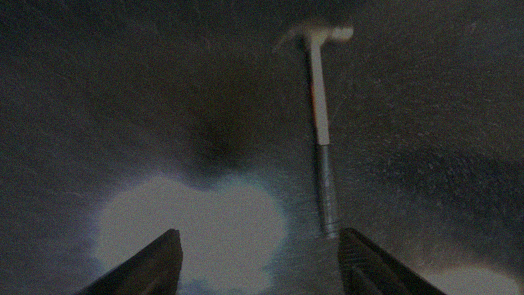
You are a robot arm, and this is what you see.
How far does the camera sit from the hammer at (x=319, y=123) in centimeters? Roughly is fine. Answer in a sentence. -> The distance between the camera and the hammer at (x=319, y=123) comes out to 23 cm.
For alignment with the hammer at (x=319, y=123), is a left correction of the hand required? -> Nope.
